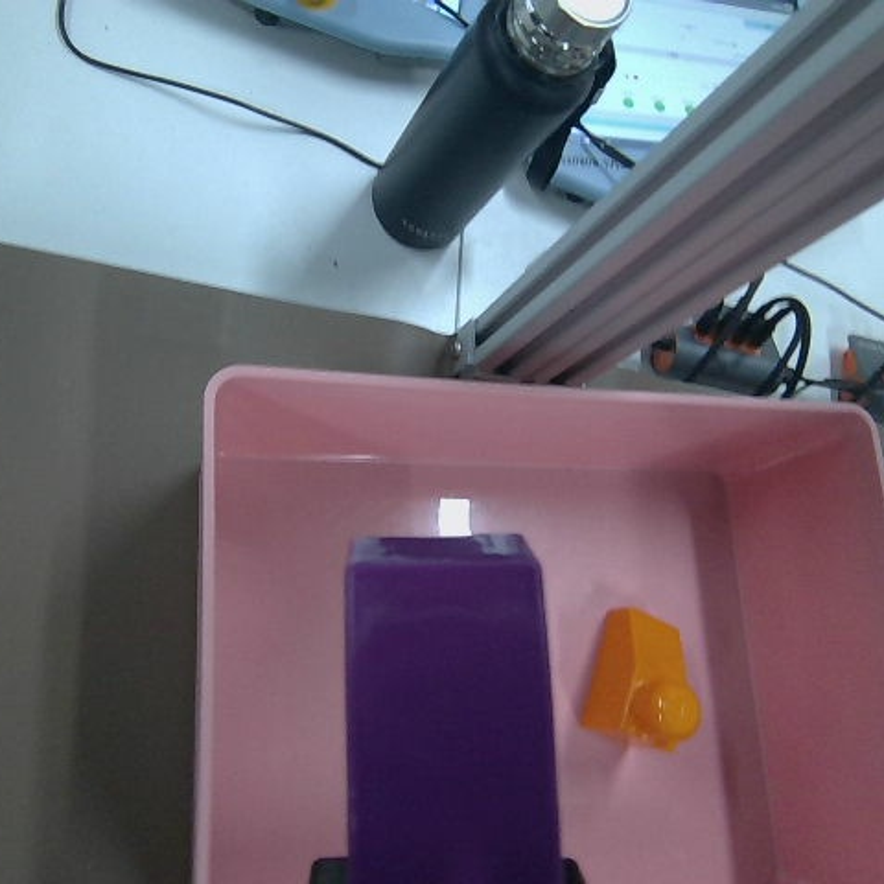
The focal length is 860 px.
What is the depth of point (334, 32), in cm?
59.7
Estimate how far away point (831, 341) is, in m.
0.700
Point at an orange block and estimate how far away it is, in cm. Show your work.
Location: (639, 678)
Edges: (633, 742), (665, 623)
Size in pixels = sqrt((665 - 633)^2 + (742 - 623)^2) = 123 px
True size: about 6.4 cm
Distance from the camera = focal length * true size / size in pixels = 860 * 6.4 / 123 = 44.7 cm
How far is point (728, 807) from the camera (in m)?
0.450
